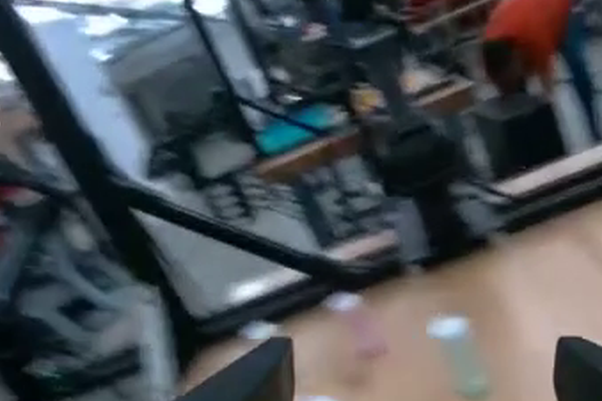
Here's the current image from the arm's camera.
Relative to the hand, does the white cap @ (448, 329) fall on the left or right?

Right

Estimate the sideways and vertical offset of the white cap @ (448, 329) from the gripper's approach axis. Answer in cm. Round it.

4 cm right and 15 cm down

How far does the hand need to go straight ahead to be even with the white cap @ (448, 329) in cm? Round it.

Approx. 30 cm

